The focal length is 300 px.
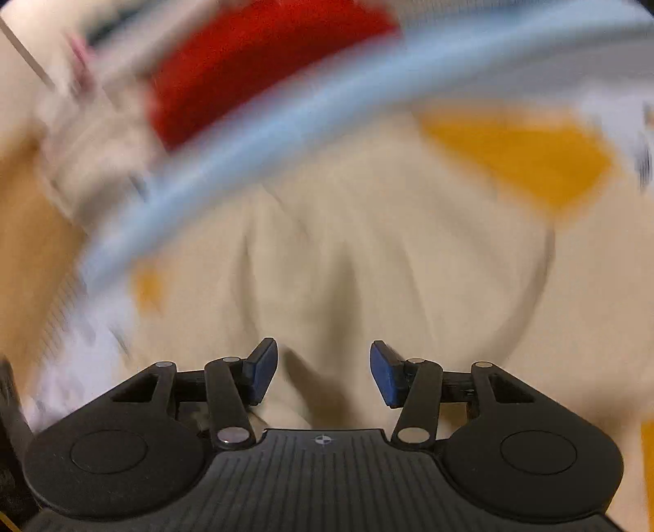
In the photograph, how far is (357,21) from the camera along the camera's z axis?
1.531 feet

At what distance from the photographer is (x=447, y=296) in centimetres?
22.0

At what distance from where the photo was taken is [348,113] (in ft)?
1.579

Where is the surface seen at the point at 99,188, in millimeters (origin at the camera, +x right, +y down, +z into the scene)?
(-667, -252, 701)

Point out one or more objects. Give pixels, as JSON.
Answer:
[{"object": "yellow panel", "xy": [522, 155]}]

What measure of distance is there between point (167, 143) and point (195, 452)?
2.534 ft

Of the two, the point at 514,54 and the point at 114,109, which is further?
the point at 114,109

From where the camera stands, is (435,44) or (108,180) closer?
(435,44)

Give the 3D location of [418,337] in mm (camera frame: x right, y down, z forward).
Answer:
(70, 47, 216)

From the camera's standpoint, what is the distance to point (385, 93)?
1.510 ft

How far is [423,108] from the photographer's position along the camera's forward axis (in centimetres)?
39.8

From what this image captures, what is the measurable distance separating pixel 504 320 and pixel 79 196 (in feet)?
3.576

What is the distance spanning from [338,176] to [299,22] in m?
0.397

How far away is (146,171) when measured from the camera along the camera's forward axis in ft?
2.173

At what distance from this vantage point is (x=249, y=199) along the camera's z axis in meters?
0.379

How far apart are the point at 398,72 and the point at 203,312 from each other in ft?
1.700

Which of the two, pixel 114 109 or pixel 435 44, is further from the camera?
pixel 114 109

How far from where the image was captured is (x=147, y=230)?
639 millimetres
